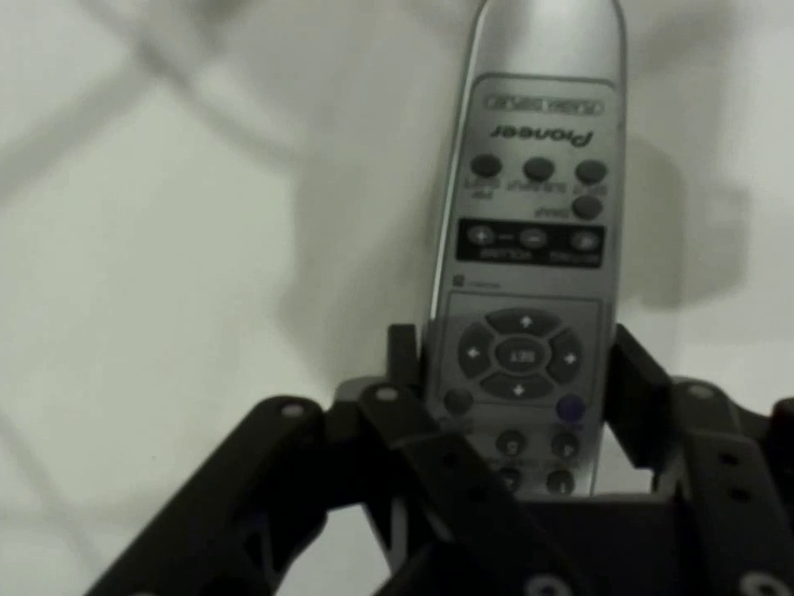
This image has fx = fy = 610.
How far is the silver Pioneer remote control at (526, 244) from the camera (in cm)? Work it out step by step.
Physical span ≈ 4.3 cm
Endpoints: (441, 234), (620, 256)
Span in pixels = √((620 − 441)² + (256 − 234)²) = 180 px
Distance = focal length × physical span ÷ span in pixels = 610 × 4.3 ÷ 180 = 14.6 cm
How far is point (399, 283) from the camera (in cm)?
20.3
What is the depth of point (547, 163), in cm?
14.6
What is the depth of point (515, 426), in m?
0.147
